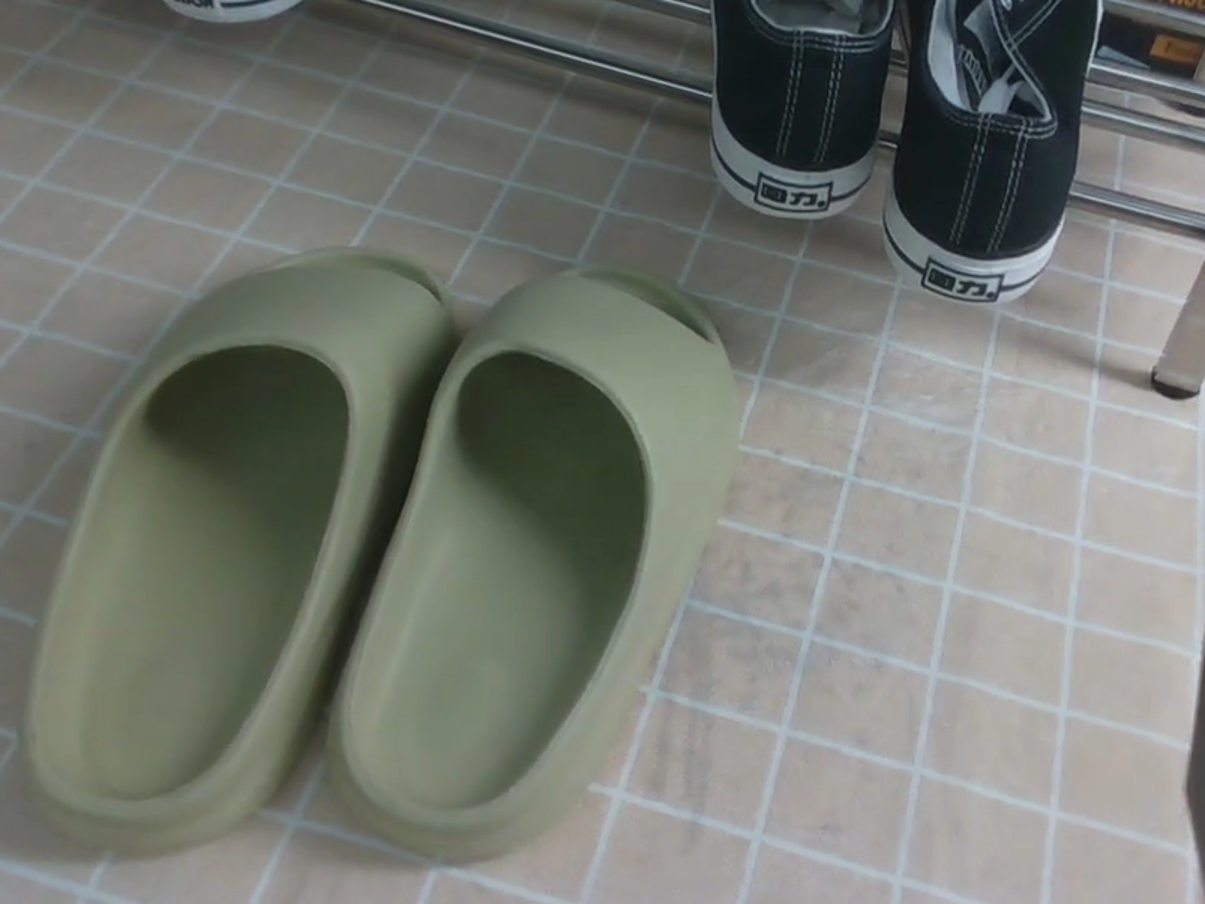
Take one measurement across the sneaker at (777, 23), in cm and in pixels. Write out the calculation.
Physical size ≈ 6.8 cm
Edge pixels: (713, 21), (892, 28)
Size in the image = √((892 − 713)² + (28 − 21)²) = 179 px
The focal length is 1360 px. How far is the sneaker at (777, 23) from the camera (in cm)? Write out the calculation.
Depth = focal length × physical size / size in the image = 1360 × 6.8 / 179 = 51.7 cm
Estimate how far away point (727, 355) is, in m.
0.56
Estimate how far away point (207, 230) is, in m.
0.60
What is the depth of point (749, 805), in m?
0.46
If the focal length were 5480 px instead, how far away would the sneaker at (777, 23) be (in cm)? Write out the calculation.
Depth = focal length × physical size / size in the image = 5480 × 6.8 / 179 = 208.2 cm
